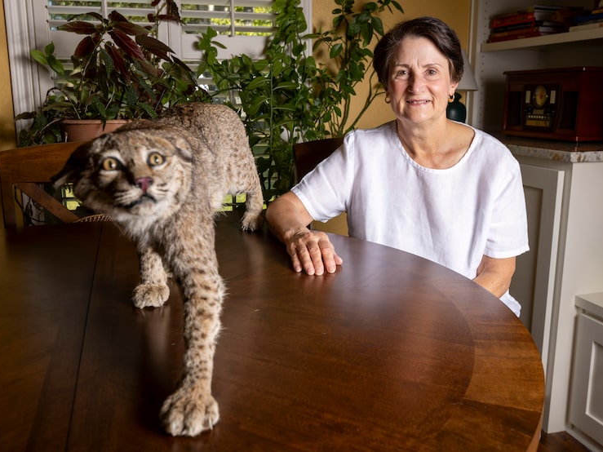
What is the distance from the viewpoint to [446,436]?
696 millimetres

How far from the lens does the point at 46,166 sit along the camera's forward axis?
1926 millimetres

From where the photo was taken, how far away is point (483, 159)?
1706 mm

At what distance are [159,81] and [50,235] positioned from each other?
1.08 metres

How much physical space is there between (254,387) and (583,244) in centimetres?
206

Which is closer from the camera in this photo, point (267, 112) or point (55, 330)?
point (55, 330)

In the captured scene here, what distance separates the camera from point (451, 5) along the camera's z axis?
335 centimetres

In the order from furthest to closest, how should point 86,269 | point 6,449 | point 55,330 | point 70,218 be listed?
point 70,218 > point 86,269 > point 55,330 > point 6,449

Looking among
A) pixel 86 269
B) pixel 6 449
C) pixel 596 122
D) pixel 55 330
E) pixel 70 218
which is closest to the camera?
pixel 6 449

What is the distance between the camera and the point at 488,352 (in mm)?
912

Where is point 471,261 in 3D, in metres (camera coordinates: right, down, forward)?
(0.53, 0.11, 1.74)

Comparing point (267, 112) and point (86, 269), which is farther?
point (267, 112)

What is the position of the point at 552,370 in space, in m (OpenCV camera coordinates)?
(1.11, 0.64, 2.48)

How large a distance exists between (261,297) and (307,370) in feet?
1.05

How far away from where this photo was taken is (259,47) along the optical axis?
10.0 ft

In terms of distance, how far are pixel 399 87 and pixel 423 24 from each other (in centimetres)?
19

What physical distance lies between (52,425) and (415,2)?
317 centimetres

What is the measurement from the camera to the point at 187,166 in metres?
0.80

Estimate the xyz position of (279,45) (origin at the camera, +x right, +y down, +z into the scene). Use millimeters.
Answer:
(-122, -997, 3066)

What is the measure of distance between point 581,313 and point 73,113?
2425 mm

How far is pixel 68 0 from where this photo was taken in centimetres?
273

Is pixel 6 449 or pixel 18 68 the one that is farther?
pixel 18 68

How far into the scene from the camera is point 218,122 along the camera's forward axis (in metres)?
1.41
